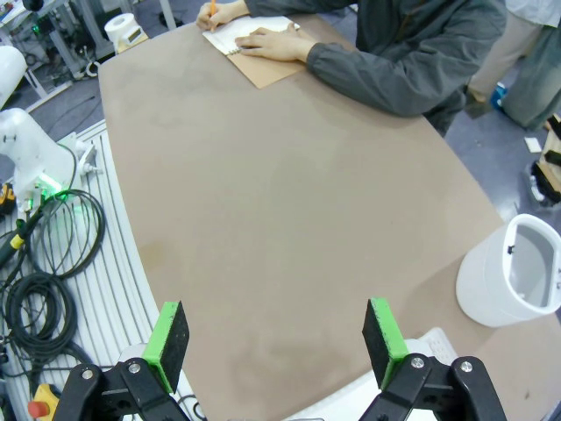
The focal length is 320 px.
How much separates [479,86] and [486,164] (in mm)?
543

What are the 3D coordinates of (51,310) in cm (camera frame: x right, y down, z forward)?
(-51.6, 20.5, 56.1)

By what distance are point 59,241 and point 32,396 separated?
0.389 m

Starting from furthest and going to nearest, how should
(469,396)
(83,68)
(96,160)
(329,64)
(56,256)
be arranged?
(83,68) → (96,160) → (56,256) → (329,64) → (469,396)

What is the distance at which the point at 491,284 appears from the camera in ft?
1.130

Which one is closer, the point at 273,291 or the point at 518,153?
the point at 273,291

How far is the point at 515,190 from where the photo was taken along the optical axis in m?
1.520

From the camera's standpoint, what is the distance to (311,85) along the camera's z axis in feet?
2.031

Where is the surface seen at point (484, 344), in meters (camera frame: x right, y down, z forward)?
(0.322, 0.198, 0.406)

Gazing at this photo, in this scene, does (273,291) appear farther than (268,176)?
No

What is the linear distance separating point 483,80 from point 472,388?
216.3 centimetres

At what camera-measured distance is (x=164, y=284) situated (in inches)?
18.22

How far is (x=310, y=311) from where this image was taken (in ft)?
1.453

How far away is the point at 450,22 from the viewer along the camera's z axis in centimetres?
47.9

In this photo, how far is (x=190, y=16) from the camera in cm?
221.7

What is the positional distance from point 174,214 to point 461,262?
48.0 cm

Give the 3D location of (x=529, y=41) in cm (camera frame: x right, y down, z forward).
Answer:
(140.9, -101.1, 119.5)

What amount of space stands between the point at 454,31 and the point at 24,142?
0.937 metres

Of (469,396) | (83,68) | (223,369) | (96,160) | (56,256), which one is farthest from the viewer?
(83,68)

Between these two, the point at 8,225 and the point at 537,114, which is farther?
the point at 537,114

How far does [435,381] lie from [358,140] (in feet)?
1.715

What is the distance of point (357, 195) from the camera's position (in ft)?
1.691

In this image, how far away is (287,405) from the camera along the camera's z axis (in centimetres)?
38.9
